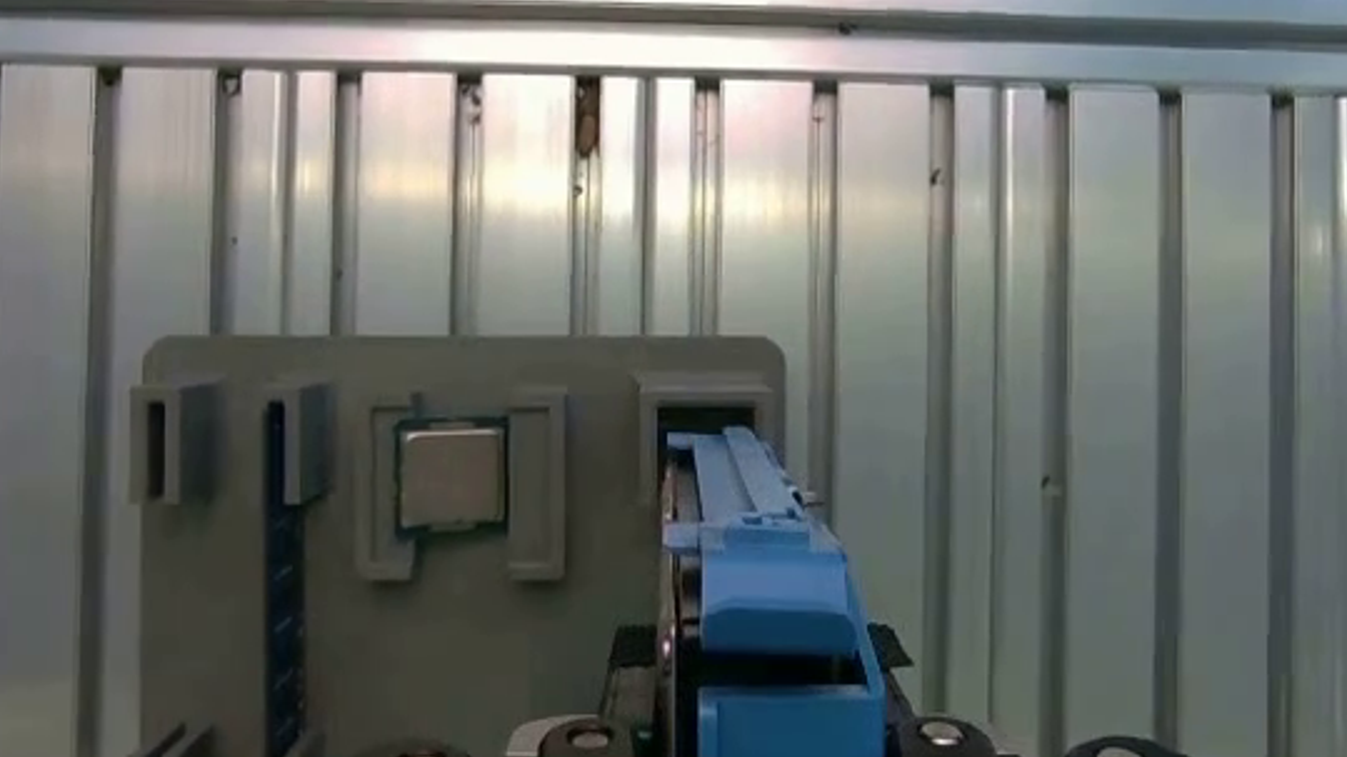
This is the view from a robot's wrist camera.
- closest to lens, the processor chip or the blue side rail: blue side rail
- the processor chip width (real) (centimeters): 3.2
